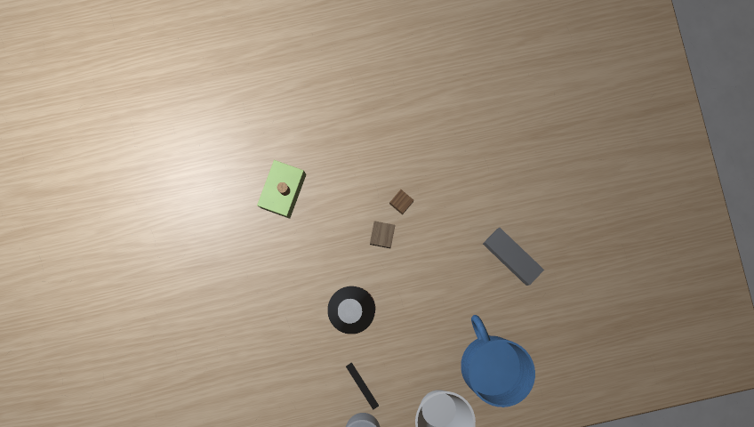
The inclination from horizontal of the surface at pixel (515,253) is 0 degrees.
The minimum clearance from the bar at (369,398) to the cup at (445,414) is 57 mm.
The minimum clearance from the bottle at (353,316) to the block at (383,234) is 63 mm.
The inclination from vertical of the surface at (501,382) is 90 degrees.
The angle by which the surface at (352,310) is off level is 0 degrees.
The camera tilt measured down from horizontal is 84 degrees.
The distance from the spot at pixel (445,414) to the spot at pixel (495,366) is 98 mm.
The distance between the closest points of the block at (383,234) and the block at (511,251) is 130 mm.
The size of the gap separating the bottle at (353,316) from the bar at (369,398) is 46 mm.
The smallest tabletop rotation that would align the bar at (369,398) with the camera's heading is 32 degrees.
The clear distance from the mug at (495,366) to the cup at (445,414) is 16 mm.
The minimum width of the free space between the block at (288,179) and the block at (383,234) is 118 mm.
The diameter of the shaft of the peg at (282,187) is 14 mm.
